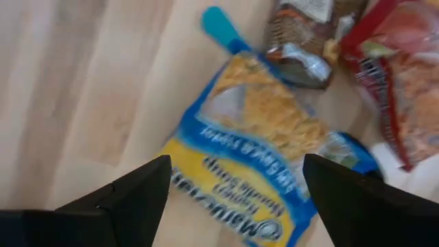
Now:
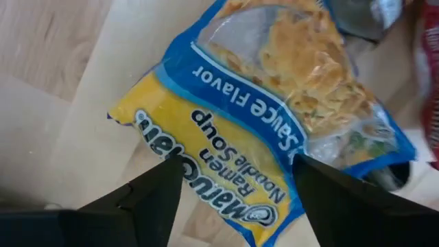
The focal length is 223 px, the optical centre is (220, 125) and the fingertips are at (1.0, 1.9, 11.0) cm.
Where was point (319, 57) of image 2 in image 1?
[278, 108]
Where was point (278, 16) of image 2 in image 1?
[247, 90]
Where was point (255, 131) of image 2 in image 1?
[247, 164]
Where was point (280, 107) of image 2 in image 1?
[261, 145]
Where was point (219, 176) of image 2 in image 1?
[230, 202]
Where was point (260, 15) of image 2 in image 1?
[236, 91]
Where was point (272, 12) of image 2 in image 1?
[243, 88]
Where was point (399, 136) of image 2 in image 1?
[357, 150]
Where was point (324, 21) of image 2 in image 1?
[276, 87]
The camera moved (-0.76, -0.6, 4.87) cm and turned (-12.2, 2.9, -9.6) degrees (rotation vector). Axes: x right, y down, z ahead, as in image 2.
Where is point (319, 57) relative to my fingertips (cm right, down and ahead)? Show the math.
In image 1: (278, 108)
Lens distortion: small
Corrected for the turn = (278, 108) rotated by (12.2, -2.9, 9.6) degrees = (274, 69)
Shift in x = 274 - 319 = -45 px
Pixels from centre = 274 - 220 = 54 px
Depth = (focal length × move right - pixels from centre × move ahead) / shift = (223 × (-0.76) - 54 × 4.87) / (-45) = (-169.48 - 262.98) / (-45) = -432.46 / (-45) = 9.6 cm
Right of the camera = (x - centre x) × depth / focal length = (319 - 220) × 9.6 / 223 = 4.3 cm
Down from the camera = (y - centre y) × depth / focal length = (57 - 125) × 9.6 / 223 = -2.9 cm
From the fingertips = (right, down, depth) - fingertips = (4.3, -2.9, 9.6) - (1.0, 1.9, 11.0) = (3.3, -4.8, -1.4) cm
Between the fingers? no
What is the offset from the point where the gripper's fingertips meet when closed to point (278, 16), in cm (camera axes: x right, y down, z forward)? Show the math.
In image 1: (247, 90)
Lens distortion: small
Corrected for the turn = (247, 90) rotated by (12.2, -2.9, 9.6) degrees = (247, 44)
Shift in x = 247 - 278 = -31 px
Pixels from centre = 247 - 220 = 27 px
Depth = (focal length × move right - pixels from centre × move ahead) / shift = (223 × (-0.76) - 27 × 4.87) / (-31) = (-169.48 - 131.49) / (-31) = -300.97 / (-31) = 9.7 cm
Right of the camera = (x - centre x) × depth / focal length = (278 - 220) × 9.7 / 223 = 2.5 cm
Down from the camera = (y - centre y) × depth / focal length = (16 - 125) × 9.7 / 223 = -4.7 cm
From the fingertips = (right, down, depth) - fingertips = (2.5, -4.7, 9.7) - (1.0, 1.9, 11.0) = (1.5, -6.6, -1.3) cm
Between the fingers? no
